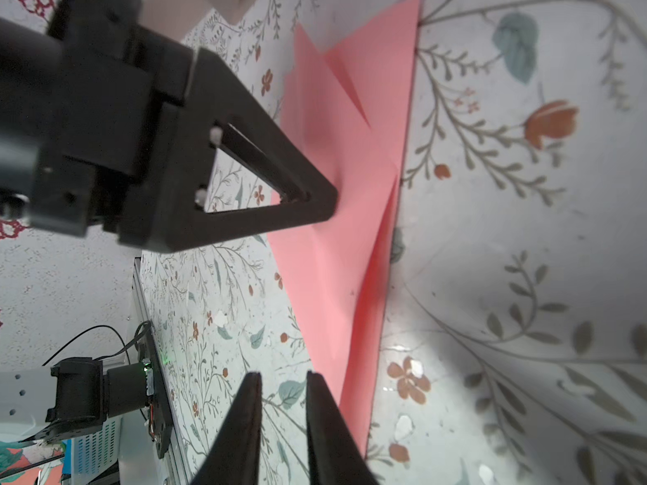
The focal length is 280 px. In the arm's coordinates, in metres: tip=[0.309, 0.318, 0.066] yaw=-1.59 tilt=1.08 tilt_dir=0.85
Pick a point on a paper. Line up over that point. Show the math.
Paper: at (345, 107)
Where the gripper would land: (372, 361)
Offset right in the picture: about -0.005 m
Offset up in the picture: about 0.114 m
Picture right, in the arm's axes = (cos(yaw), sin(yaw)) = (cos(-1.59), sin(-1.59)) = (-0.019, -1.000)
Picture up, in the arm's axes = (-sin(yaw), cos(yaw)) = (1.000, -0.019)
Move = offset right * picture right + offset up * picture up = -0.005 * (-0.019, -1.000) + 0.114 * (1.000, -0.019) = (0.114, 0.003) m
Target = tip + move = (0.309, 0.318) + (0.114, 0.003) = (0.423, 0.321) m
Distance to move = sqrt(0.114^2 + 0.003^2) = 0.114 m
Lined up already (within 0.02 m)? 0.114 >= 0.02, so no
